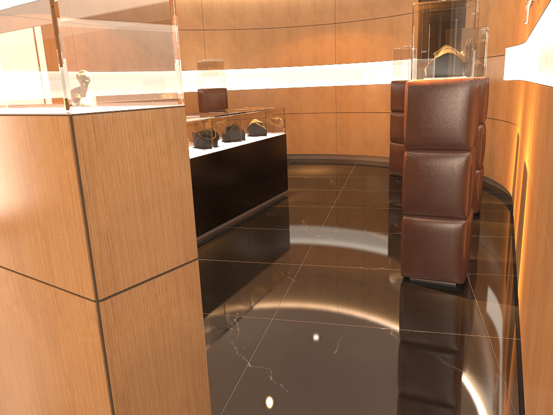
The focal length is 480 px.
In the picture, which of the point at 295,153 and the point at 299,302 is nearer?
the point at 299,302

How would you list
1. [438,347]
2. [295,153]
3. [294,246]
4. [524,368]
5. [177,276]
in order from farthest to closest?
[295,153], [294,246], [438,347], [524,368], [177,276]

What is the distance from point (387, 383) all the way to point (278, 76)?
316 inches

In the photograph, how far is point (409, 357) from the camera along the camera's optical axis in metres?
2.68

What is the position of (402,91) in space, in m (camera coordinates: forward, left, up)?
(7.44, -1.95, 1.80)

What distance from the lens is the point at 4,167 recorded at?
147 centimetres

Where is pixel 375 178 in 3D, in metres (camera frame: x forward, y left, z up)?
(7.70, -1.58, 0.47)

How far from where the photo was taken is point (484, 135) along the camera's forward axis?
16.9ft

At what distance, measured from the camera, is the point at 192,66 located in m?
9.32

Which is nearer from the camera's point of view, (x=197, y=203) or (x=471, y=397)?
(x=471, y=397)

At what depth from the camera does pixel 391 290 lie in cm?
354

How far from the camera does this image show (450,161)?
10.9ft

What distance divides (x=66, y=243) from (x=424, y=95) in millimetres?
2668

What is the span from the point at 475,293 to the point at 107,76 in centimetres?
302

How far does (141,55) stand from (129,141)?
249 mm

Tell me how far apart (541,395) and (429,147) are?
6.99ft

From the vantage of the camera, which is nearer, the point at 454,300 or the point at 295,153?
the point at 454,300

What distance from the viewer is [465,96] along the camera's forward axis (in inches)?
126

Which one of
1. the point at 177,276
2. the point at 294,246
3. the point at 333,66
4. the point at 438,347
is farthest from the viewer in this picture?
the point at 333,66

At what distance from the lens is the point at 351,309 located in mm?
3265

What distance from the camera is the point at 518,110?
5.54 m

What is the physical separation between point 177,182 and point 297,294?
86.2 inches

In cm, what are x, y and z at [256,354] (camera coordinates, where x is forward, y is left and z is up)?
(277, 11, -85)
